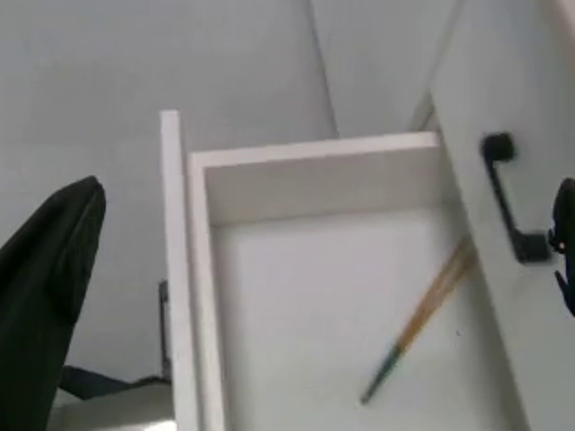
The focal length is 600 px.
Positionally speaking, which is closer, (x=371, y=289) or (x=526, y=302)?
(x=526, y=302)

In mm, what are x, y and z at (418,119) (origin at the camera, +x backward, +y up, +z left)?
(-632, 102, -140)

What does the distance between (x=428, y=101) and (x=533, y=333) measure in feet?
0.911

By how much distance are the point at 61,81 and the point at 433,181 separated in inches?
34.36

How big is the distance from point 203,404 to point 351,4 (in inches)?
24.55

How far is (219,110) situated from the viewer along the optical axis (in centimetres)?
116.4

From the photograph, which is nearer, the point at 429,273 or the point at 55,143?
the point at 429,273

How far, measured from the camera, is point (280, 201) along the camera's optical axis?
674mm

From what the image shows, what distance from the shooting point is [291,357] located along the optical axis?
25.09 inches

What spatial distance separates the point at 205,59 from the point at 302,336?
29.76 inches

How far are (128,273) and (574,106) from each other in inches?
33.49

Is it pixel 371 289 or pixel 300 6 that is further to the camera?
pixel 300 6

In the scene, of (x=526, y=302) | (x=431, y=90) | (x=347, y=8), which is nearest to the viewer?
(x=526, y=302)

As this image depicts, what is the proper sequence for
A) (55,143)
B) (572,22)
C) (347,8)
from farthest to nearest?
1. (55,143)
2. (347,8)
3. (572,22)

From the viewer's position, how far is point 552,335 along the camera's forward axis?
0.392 metres

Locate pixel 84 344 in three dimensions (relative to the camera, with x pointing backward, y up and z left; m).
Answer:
(-0.998, -0.220, 0.345)

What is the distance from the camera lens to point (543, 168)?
38.2cm

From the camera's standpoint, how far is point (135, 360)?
0.981 m

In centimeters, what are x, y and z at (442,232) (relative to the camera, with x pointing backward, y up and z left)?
(-68.9, -2.1, -18.1)

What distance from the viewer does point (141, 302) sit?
102.0 cm

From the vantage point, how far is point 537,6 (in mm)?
366

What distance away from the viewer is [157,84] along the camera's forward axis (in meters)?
1.199

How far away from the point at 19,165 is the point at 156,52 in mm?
359
